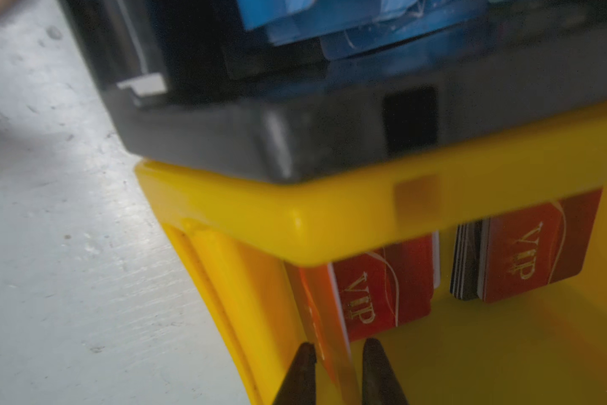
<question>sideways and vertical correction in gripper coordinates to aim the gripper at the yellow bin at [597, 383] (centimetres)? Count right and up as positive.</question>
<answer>10.8, -2.1</answer>
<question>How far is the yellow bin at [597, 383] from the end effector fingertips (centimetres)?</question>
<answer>11.1</answer>
